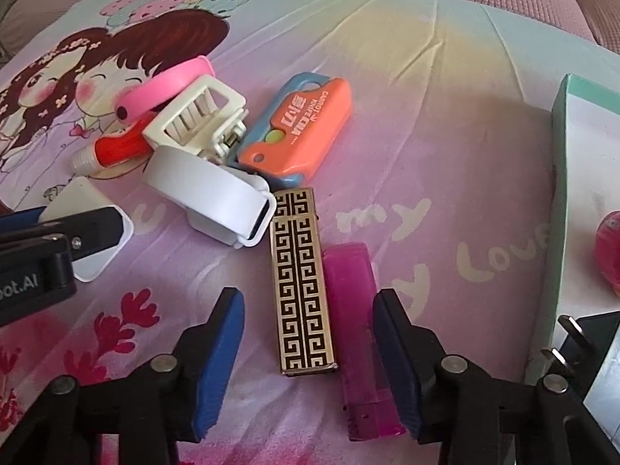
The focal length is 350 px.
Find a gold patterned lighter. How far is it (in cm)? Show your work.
Pixel: (303, 324)
Edges: (274, 285), (323, 278)
Span in the image = sqrt((323 - 274)^2 + (285 - 278)^2) = 49 px
True span: about 1.9 cm
Distance = focal length * true span / span in the image = 350 * 1.9 / 49 = 13.6 cm
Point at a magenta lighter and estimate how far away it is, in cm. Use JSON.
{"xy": [348, 266], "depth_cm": 14.1}
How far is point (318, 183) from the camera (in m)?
0.17
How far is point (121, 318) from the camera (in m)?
0.14
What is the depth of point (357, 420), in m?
0.10
